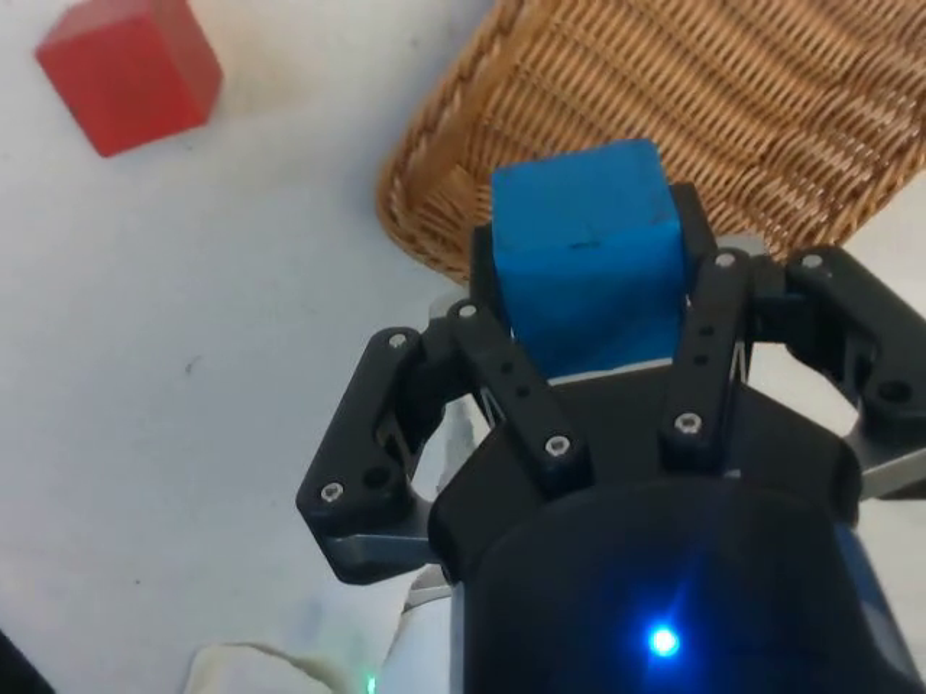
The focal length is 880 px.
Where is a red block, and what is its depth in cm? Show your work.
Location: (133, 68)
Edge pixels: (65, 101), (201, 33)
Size in pixels = √((201 - 65)² + (101 - 33)²) = 152 px
Actual size ≈ 6.3 cm
Distance from the camera = focal length · actual size / size in pixels = 880 · 6.3 / 152 = 36.5 cm
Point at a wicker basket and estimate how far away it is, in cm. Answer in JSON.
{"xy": [783, 104], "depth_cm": 40.9}
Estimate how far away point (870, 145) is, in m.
0.390
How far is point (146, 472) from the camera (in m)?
0.559
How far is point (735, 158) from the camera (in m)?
0.424
